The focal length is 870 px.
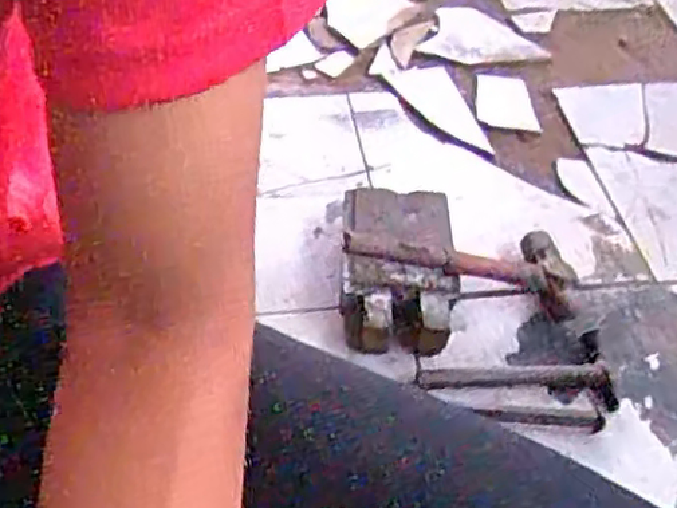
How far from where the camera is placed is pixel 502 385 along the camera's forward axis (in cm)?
87.4

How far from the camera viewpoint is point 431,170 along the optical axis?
3.681ft

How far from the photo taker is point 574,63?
131.8 centimetres

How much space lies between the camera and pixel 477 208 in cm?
105.2

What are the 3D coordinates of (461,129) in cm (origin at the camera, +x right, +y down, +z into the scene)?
(17.0, -16.8, 118.4)

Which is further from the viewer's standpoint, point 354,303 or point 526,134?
point 526,134

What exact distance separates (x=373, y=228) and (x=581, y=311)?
0.246 meters

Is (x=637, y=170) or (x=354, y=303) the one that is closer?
(x=354, y=303)

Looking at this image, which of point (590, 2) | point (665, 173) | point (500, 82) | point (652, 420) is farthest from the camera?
point (590, 2)

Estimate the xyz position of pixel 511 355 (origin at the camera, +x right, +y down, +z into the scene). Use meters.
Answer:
(0.186, 0.108, 0.915)

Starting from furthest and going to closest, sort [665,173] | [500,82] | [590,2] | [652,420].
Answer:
[590,2] → [500,82] → [665,173] → [652,420]

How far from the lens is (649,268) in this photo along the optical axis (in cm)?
99.5

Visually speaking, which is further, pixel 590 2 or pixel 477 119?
pixel 590 2

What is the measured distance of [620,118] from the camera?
117.5 centimetres

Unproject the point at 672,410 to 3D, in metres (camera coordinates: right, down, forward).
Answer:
(0.340, 0.159, 0.865)

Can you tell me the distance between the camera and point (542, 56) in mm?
1307

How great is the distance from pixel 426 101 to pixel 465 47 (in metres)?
0.138

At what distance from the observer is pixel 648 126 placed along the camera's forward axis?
3.774 ft

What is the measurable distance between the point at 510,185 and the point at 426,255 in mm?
226

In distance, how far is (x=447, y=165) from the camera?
1.130m

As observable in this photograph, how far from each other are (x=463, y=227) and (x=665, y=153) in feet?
1.033

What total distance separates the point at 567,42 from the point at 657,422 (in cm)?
70.9

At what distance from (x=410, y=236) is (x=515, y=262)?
127 mm
